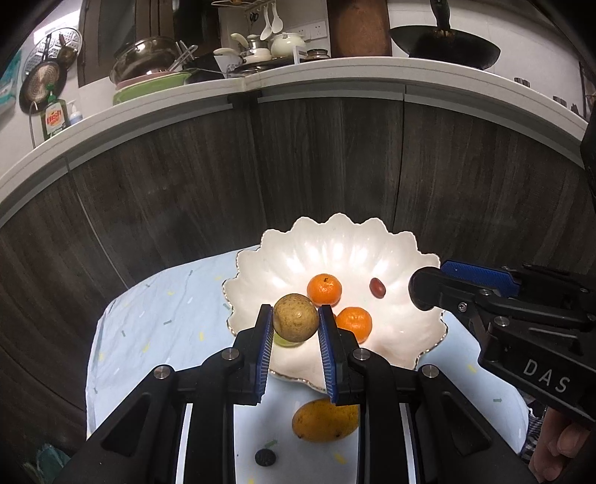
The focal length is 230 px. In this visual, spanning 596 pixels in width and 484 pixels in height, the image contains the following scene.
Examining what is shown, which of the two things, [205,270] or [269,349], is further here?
[205,270]

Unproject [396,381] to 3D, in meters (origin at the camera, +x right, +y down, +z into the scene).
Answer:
(0.035, 0.045, 0.065)

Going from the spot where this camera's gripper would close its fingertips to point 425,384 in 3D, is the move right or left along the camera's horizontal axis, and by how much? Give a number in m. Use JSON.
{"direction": "right", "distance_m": 0.043}

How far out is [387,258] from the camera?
34.2 cm

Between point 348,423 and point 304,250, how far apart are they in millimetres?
266

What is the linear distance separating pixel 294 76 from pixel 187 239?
0.437 metres

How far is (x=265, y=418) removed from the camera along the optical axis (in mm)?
202

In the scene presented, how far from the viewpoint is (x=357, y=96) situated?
13.00 inches

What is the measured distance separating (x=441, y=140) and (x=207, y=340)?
471 millimetres

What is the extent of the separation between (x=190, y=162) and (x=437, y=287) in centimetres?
50.6

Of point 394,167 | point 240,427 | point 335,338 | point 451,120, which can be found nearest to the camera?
point 335,338

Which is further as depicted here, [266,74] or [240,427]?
[266,74]

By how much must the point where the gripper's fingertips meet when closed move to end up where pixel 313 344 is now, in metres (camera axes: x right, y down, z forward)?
(0.023, 0.078, 0.136)

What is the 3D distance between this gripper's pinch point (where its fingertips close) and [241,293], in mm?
174

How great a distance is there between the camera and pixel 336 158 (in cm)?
43.8

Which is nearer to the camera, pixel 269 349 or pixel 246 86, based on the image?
pixel 269 349

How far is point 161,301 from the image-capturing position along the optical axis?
1.123 ft

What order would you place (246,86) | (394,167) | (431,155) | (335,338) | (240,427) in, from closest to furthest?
(335,338) < (240,427) < (431,155) < (394,167) < (246,86)

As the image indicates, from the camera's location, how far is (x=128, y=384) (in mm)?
215

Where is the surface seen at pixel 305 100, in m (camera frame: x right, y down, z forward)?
(0.021, -0.313, 0.397)

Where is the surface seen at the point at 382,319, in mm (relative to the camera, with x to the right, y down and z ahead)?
(116, 90, 283)

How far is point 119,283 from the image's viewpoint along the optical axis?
0.389 metres

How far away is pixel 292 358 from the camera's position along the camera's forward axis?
247mm

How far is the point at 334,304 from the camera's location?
12.16 inches

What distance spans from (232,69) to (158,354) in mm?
1157

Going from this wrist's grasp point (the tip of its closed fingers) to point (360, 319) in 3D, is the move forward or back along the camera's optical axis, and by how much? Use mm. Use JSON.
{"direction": "forward", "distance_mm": 119}

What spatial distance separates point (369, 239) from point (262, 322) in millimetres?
296
